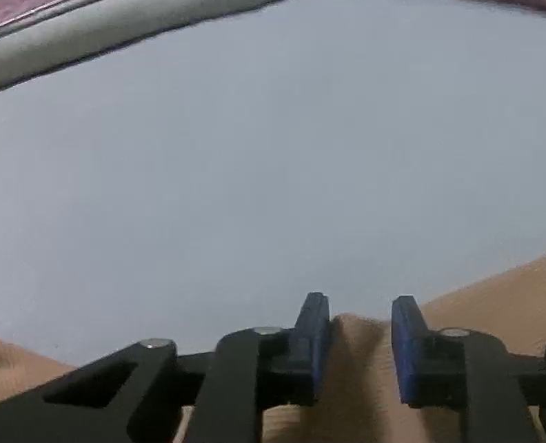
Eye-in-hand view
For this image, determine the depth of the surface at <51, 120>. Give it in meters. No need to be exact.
0.47
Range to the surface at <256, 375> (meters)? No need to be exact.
0.09
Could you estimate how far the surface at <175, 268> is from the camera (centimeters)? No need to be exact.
24
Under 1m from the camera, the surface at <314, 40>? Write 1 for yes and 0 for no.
1
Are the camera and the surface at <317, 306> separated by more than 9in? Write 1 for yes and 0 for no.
0
